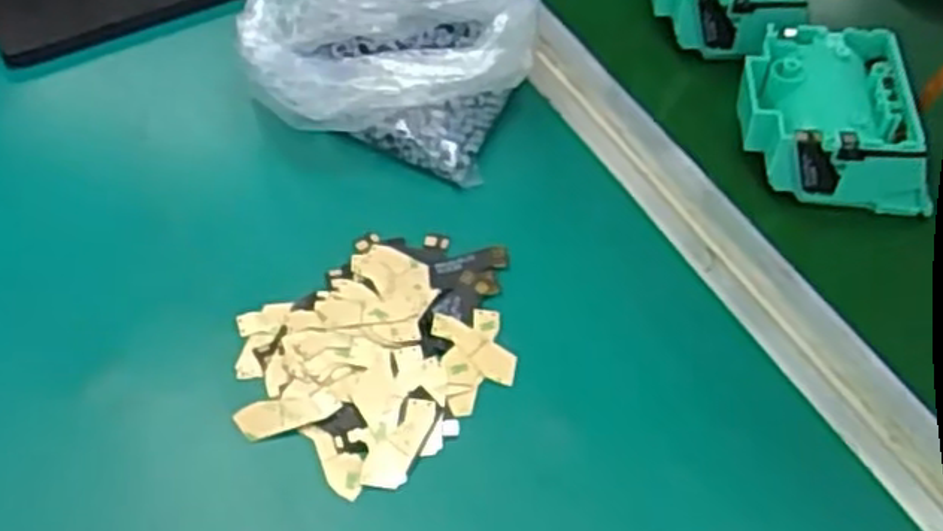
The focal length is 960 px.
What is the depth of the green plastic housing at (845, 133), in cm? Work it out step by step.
Edges: (738, 128), (924, 129)
True size ≈ 8.0 cm
Size in the image = √((924 - 738)² + (129 - 128)²) = 186 px
Depth = focal length · true size / size in the image = 960 · 8.0 / 186 = 41.3 cm
